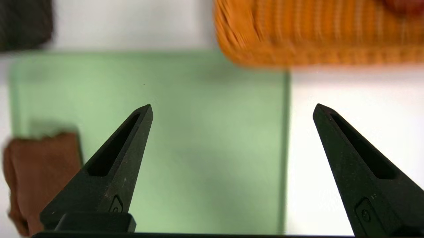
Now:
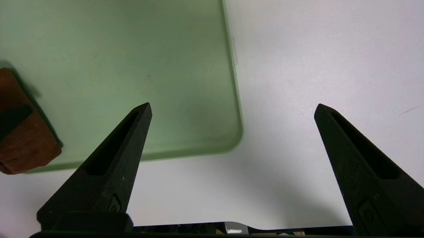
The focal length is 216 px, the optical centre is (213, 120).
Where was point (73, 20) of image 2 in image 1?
[154, 107]
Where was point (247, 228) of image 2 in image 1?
out of view
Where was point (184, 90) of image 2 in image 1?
[234, 188]
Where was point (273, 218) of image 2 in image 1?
out of view
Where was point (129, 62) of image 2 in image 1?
[190, 152]
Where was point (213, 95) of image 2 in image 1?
[261, 198]
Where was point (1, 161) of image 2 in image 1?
[31, 225]
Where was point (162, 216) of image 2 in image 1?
out of view
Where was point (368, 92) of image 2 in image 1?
hidden
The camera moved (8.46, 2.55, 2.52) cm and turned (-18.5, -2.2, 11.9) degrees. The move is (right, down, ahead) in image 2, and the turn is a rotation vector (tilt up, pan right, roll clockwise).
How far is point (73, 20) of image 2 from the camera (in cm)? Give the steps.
Same point in image 1: (154, 107)
Lens distortion: small
Without the rotation = (154, 107) rotated by (18.5, 2.2, -11.9) degrees = (150, 47)
Parallax in x = 150 - 73 = 77 px
Pixels from centre = 150 - 213 = -63 px
Depth = (focal length · move right - pixels from centre · move ahead) / parallax = (216 · 8.46 - (-63) · 2.52) / 77 = (1827.36 - (-158.76)) / 77 = 1986.12 / 77 = 25.8 cm
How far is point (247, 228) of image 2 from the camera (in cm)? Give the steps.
Same point in image 1: out of view, so can't triangulate
Depth by eye ≈ 35.9 cm
